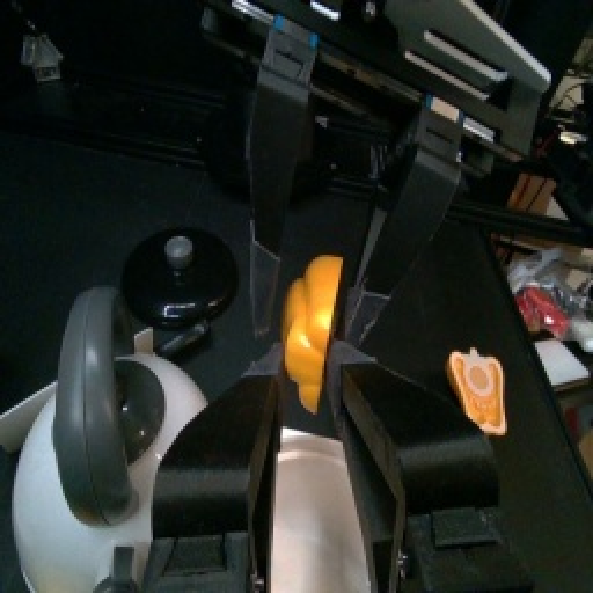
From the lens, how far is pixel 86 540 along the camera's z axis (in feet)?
0.56

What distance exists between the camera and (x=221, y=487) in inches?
2.76

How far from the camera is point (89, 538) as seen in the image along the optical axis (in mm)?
171

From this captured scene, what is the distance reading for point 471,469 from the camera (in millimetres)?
71

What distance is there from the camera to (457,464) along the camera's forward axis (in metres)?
0.07

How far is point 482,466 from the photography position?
0.235 ft
